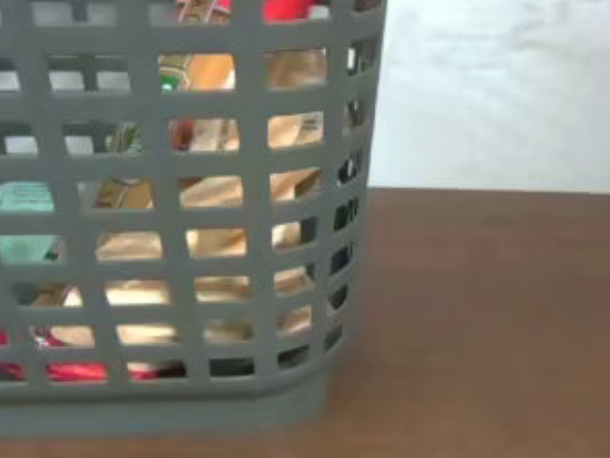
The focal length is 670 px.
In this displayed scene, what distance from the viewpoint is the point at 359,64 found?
25.9 cm

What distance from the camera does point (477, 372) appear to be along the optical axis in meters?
0.377

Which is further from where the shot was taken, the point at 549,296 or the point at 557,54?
the point at 557,54

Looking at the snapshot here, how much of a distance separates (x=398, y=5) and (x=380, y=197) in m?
0.163

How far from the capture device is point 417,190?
2.016 ft

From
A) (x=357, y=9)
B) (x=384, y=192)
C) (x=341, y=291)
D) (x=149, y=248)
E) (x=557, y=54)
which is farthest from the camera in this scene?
(x=384, y=192)

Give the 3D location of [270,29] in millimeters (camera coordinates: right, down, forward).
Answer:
(-10, -67, 231)

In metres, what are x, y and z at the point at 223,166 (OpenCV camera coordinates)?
(-0.029, -0.023, 0.257)

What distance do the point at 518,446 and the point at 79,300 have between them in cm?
22.1

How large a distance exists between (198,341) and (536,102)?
399 millimetres

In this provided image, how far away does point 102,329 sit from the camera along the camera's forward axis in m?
0.301

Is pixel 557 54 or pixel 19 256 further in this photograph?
pixel 557 54

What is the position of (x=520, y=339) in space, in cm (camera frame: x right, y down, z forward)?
(13.5, 6.9, 40.4)

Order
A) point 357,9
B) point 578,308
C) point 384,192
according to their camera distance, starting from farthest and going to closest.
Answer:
1. point 384,192
2. point 578,308
3. point 357,9

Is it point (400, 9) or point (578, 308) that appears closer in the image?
point (578, 308)

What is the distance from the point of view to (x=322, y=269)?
298 millimetres

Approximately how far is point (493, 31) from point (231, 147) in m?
0.372

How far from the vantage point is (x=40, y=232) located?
0.897ft

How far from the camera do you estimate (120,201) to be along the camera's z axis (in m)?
0.273

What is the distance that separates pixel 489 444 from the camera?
32.7 cm

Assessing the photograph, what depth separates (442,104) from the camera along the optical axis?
1.914 ft

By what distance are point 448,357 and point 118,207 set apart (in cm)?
21.5

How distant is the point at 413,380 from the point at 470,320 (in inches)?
2.89
